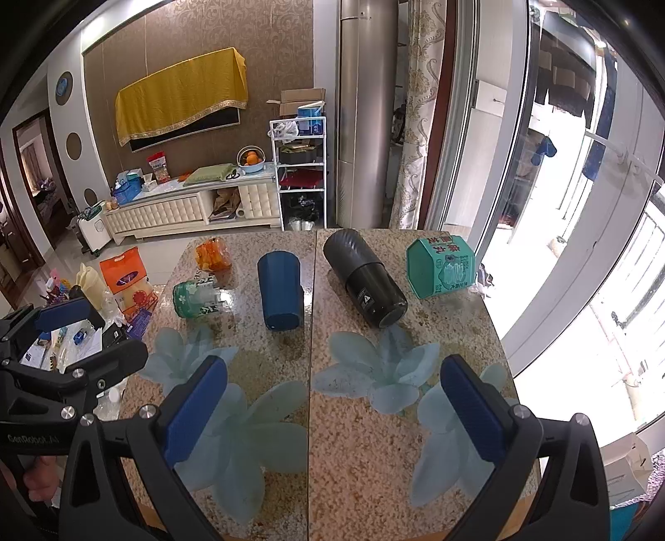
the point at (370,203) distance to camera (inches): 64.7
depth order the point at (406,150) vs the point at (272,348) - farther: point at (406,150)
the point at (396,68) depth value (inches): 41.7
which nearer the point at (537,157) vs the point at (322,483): point at (322,483)
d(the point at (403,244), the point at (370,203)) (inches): 46.8
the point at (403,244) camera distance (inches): 21.5
